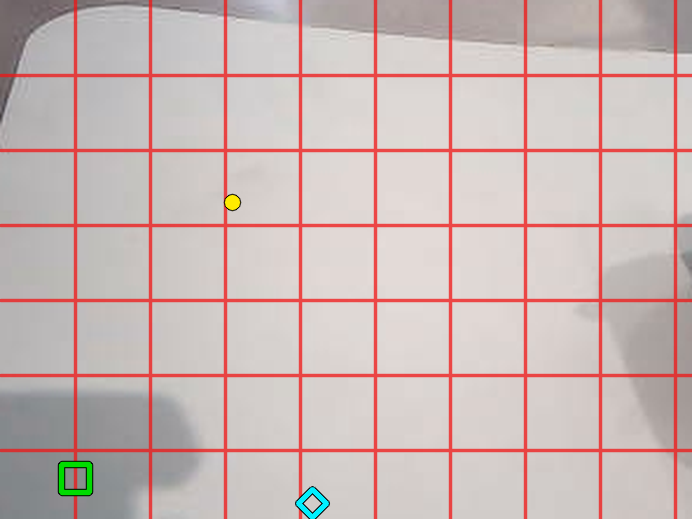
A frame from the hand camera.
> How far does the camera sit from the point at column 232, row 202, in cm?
From where the picture was taken, the point at column 232, row 202 is about 44.5 centimetres away.
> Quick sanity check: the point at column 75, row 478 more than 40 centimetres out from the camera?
no
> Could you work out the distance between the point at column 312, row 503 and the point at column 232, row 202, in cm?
The point at column 232, row 202 lies at a distance from the point at column 312, row 503 of about 15.6 centimetres.
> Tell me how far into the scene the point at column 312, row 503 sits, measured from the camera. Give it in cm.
From where the picture was taken, the point at column 312, row 503 is about 33.2 centimetres away.
